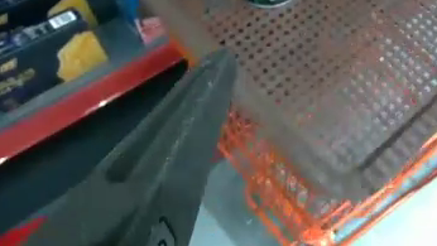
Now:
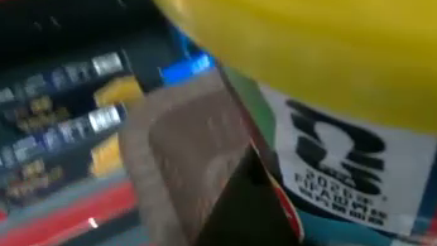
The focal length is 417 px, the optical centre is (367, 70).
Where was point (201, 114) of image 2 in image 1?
out of view
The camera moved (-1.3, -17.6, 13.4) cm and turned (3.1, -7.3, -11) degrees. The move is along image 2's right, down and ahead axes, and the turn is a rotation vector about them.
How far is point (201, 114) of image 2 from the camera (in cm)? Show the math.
Same point in image 1: out of view, so can't triangulate
Depth ≈ 31.0 cm
